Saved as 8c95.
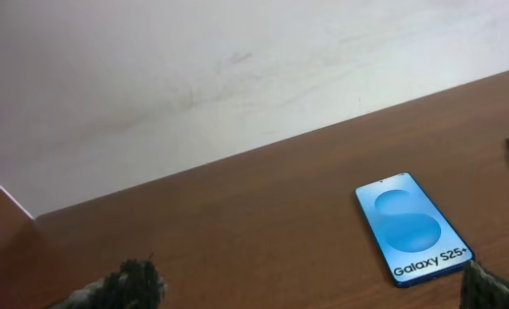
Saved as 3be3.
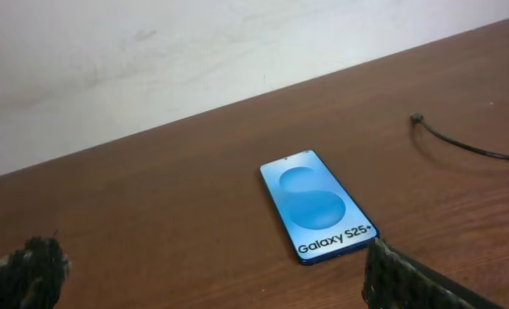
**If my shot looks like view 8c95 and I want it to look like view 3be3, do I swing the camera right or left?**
Right.

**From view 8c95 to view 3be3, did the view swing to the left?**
No.

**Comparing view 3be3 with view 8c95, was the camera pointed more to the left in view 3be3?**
No.

